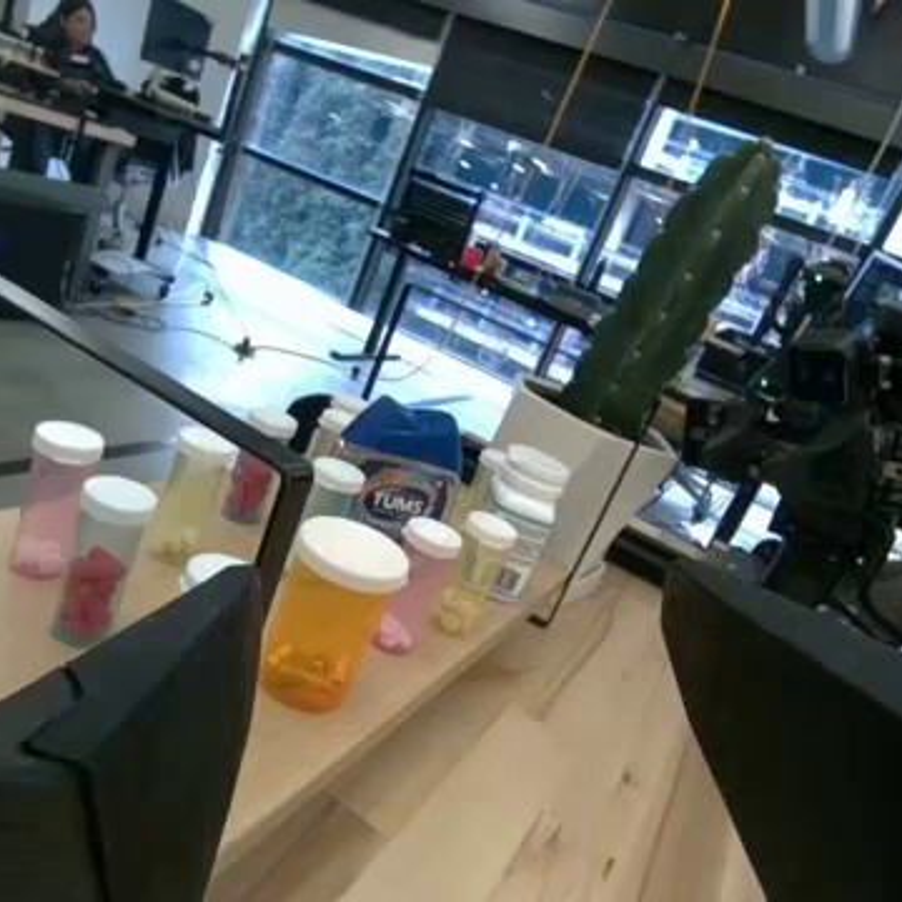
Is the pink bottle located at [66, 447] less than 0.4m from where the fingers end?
yes
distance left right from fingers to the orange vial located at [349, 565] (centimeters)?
2.5cm left, approximately.
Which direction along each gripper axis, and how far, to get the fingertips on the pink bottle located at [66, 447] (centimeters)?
Move the gripper 13.7cm left, 4.9cm down and 20.3cm forward.
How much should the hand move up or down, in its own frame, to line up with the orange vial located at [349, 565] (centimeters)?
For the arm to point straight at the orange vial located at [349, 565], its up/down shift in the gripper's own frame is 8.3cm down.
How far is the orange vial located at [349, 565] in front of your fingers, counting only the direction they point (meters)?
It's 0.172m.
